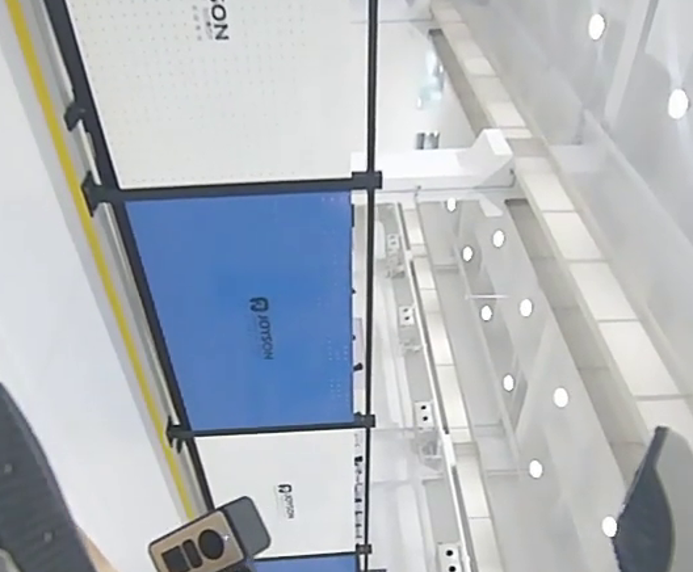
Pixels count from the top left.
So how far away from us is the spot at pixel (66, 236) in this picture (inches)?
95.0 inches

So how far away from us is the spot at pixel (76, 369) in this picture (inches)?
94.4 inches

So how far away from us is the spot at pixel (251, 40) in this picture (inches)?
93.7 inches

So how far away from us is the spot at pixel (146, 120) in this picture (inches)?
98.9 inches

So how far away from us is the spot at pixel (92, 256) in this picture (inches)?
104.3 inches

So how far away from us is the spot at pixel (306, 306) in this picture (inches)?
120.8 inches

